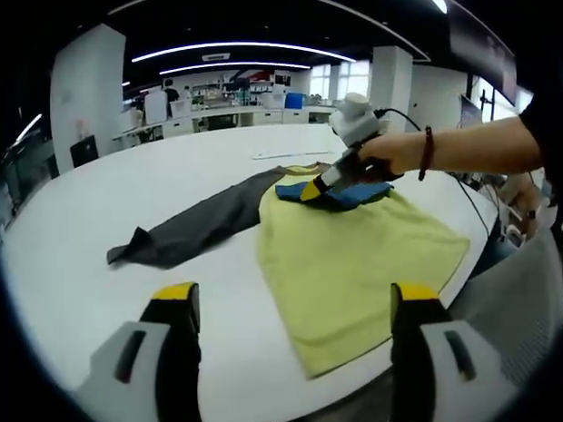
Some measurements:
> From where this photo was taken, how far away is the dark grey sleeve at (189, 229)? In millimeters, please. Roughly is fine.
about 288 mm
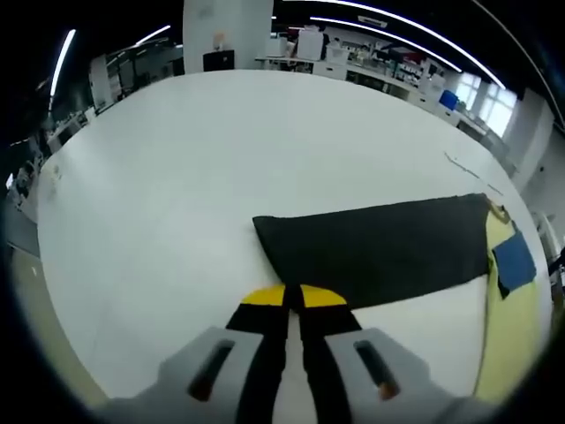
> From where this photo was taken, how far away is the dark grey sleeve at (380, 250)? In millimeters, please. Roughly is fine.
about 160 mm
